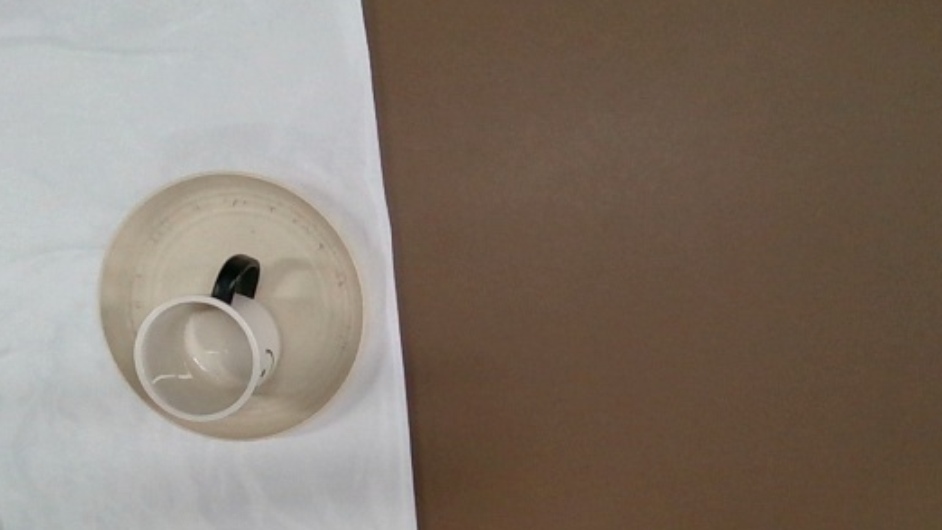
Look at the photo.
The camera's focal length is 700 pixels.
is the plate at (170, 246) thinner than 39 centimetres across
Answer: Yep
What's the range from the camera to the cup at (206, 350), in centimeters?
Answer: About 60.3 centimetres
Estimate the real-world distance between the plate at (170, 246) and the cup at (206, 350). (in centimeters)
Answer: About 9.3 centimetres
